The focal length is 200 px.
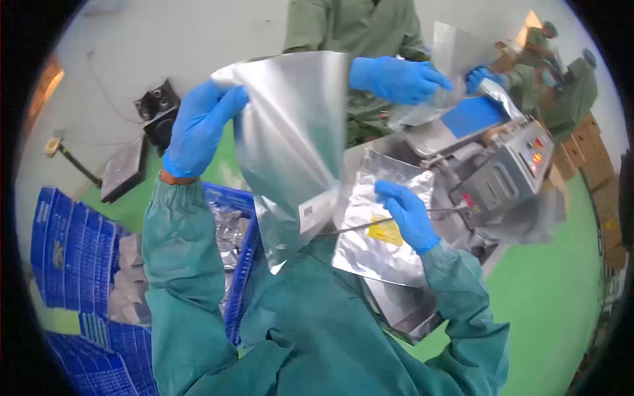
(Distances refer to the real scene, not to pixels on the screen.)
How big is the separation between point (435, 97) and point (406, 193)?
19.2 cm

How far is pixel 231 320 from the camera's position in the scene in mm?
512

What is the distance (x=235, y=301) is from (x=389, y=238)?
19.15 inches

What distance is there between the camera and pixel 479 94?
21.71 inches

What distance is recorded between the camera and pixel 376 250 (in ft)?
1.535

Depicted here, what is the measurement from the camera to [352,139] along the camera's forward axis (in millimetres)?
1025

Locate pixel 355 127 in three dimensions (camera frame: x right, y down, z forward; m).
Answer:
(0.152, -0.369, 0.957)

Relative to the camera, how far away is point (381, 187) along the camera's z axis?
369mm

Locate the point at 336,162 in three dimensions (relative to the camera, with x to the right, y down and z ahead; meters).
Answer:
(0.015, -0.054, 0.279)

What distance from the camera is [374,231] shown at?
0.493 meters

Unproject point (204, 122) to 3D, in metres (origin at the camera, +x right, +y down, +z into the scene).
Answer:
(-0.110, -0.072, 0.151)

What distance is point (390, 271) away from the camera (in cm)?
43.8

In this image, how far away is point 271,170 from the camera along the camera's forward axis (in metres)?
0.241

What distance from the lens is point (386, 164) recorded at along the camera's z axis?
0.558m

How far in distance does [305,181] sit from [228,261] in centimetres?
59.1

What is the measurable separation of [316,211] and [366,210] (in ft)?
0.783
